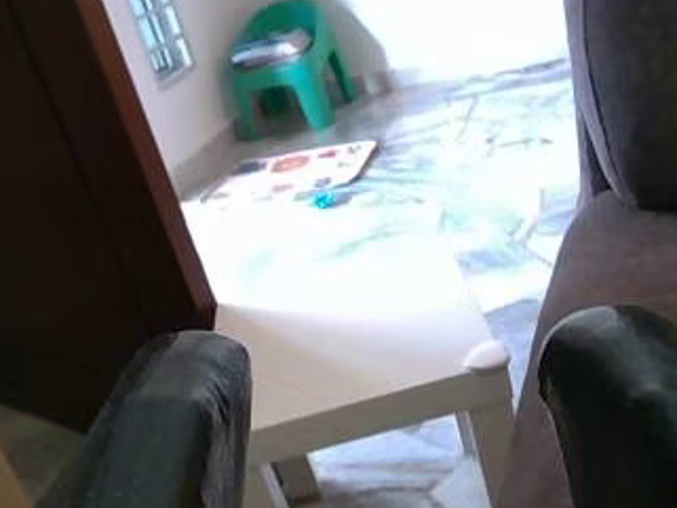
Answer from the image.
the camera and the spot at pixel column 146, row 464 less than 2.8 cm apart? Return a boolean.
false
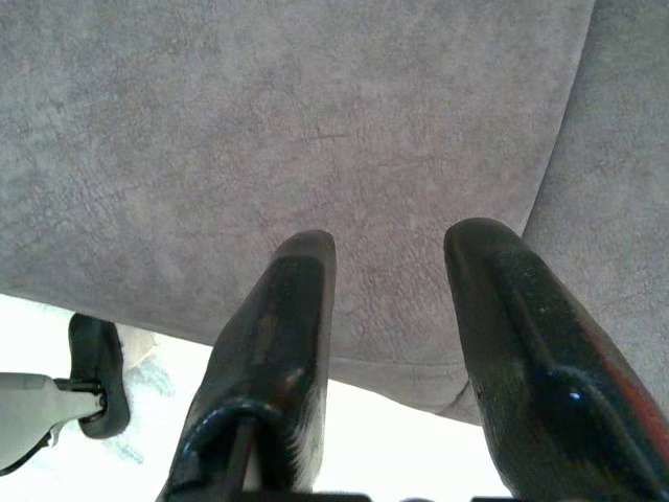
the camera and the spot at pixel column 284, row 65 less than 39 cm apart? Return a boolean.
true
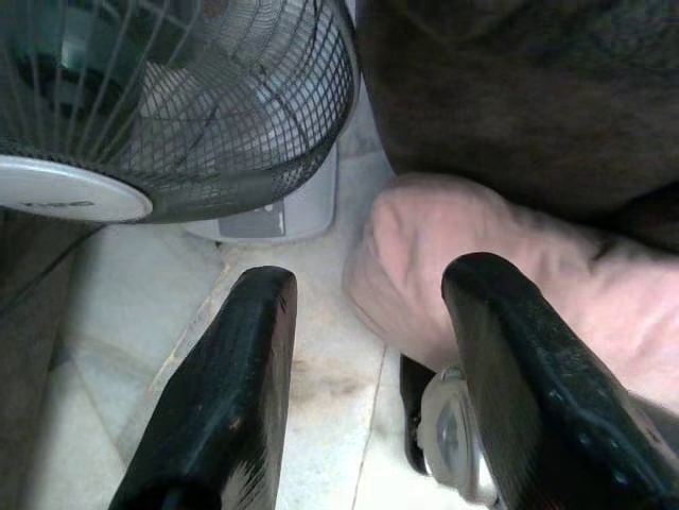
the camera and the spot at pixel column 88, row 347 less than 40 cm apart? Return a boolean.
false
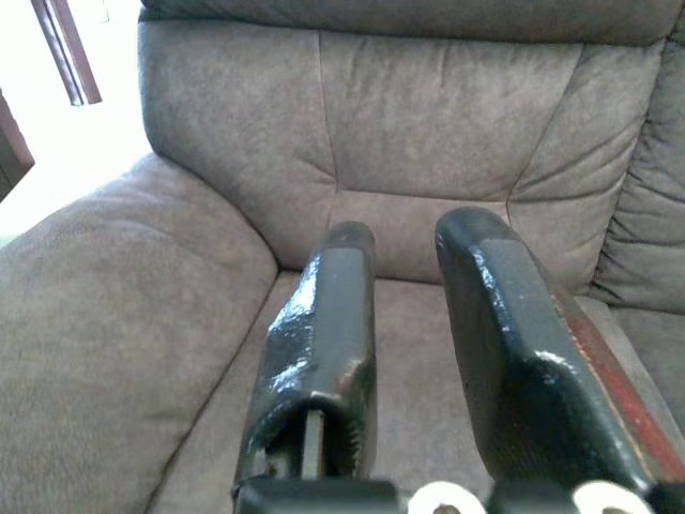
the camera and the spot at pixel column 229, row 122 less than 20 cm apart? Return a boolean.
false
